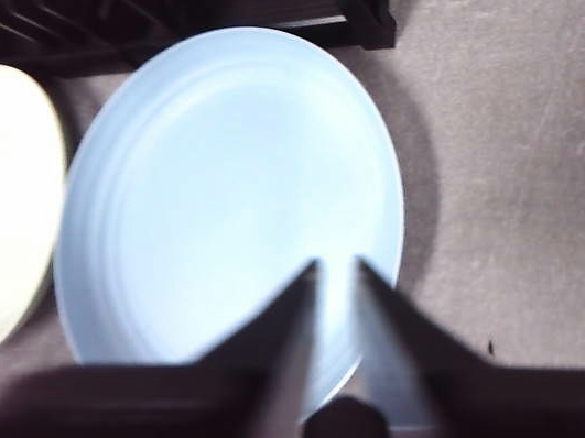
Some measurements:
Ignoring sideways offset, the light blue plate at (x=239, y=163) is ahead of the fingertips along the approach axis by 5.5 inches.
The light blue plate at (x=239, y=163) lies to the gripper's left.
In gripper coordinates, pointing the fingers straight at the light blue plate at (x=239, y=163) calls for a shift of 2.1 inches left and 0.8 inches down.
